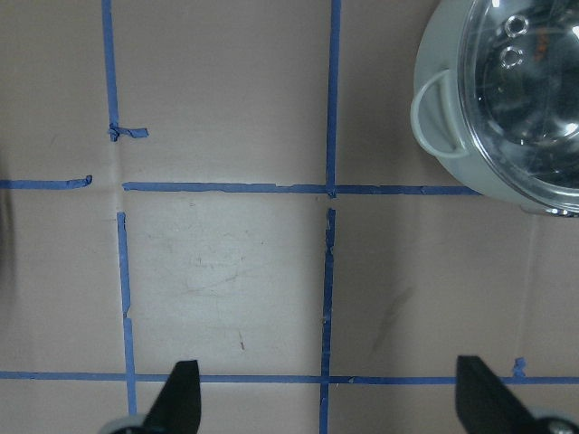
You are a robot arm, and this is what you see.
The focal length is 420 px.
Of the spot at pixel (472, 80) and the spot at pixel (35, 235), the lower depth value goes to the spot at pixel (472, 80).
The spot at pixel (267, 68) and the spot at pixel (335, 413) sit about 42.3 cm from each other.
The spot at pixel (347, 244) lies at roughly 48.5 cm from the camera.
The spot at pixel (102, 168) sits 46.7 cm from the camera.
